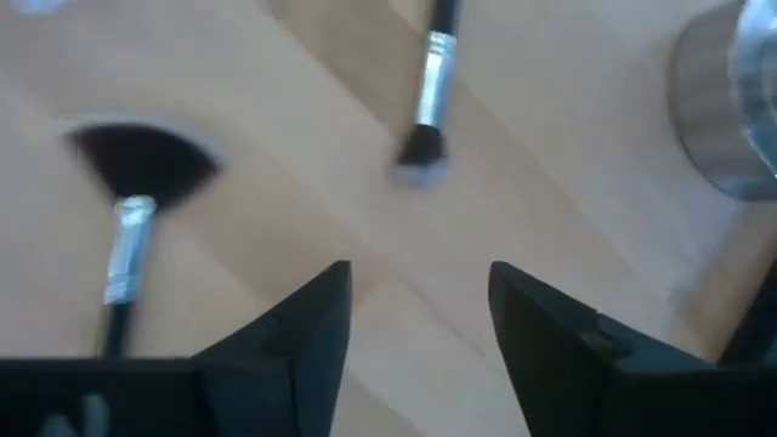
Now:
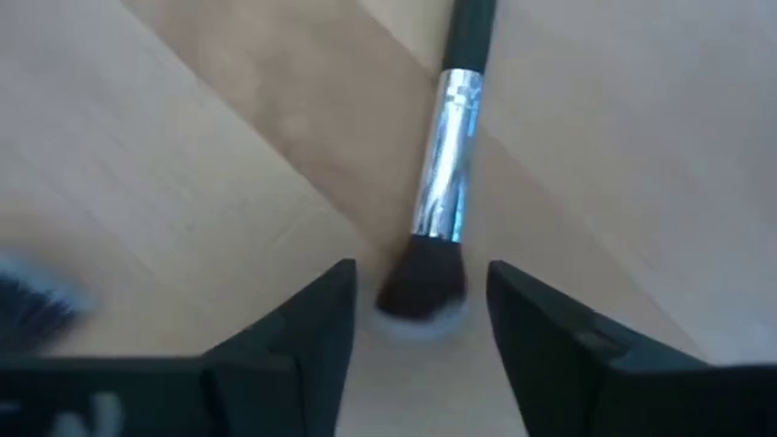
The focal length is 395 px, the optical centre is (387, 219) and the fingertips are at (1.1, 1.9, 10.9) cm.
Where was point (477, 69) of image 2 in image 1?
[451, 34]
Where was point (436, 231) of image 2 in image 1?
[428, 121]
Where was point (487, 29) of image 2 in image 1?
[456, 12]
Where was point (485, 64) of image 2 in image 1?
[457, 32]
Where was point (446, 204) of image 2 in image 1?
[433, 107]
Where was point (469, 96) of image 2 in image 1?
[447, 49]
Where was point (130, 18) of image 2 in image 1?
out of view
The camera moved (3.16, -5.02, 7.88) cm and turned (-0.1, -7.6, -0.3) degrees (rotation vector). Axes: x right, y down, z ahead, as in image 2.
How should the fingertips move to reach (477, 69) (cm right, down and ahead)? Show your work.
In image 1: (451, 34)
Lens distortion: small
With the camera's turn undone = (451, 34) rotated by (0.1, 7.6, 0.3) degrees = (507, 28)
Shift in y = 28 − 69 = -41 px
Pixels from centre = 28 − 219 = -191 px
Depth = (focal length × move down − pixels from centre × move ahead) ÷ shift = (395 × (-5.02) − (-191) × 7.88) ÷ (-41) = (-1982.9 − (-1505.08)) ÷ (-41) = -477.82 ÷ (-41) = 11.7 cm
Right of the camera = (x − centre x) × depth ÷ focal length = (477 − 387) × 11.7 ÷ 395 = 2.7 cm
Down from the camera = (y − centre y) × depth ÷ focal length = (69 − 219) × 11.7 ÷ 395 = -4.4 cm
Offset = (right, down, depth) − fingertips = (2.7, -4.4, 11.7) − (1.1, 1.9, 10.9) = (1.6, -6.3, 0.8) cm
Between the fingers? no
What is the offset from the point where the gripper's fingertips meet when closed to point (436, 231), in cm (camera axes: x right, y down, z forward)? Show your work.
In image 1: (428, 121)
Lens distortion: small
With the camera's turn undone = (428, 121) rotated by (0.1, 7.6, 0.3) degrees = (483, 118)
Shift in y = 118 − 231 = -113 px
Pixels from centre = 118 − 219 = -101 px
Depth = (focal length × move down − pixels from centre × move ahead) ÷ shift = (395 × (-5.02) − (-101) × 7.88) ÷ (-113) = (-1982.9 − (-795.88)) ÷ (-113) = -1187.02 ÷ (-113) = 10.5 cm
Right of the camera = (x − centre x) × depth ÷ focal length = (436 − 387) × 10.5 ÷ 395 = 1.3 cm
Down from the camera = (y − centre y) × depth ÷ focal length = (231 − 219) × 10.5 ÷ 395 = 0.3 cm
Offset = (right, down, depth) − fingertips = (1.3, 0.3, 10.5) − (1.1, 1.9, 10.9) = (0.2, -1.6, -0.4) cm
Between the fingers? maybe
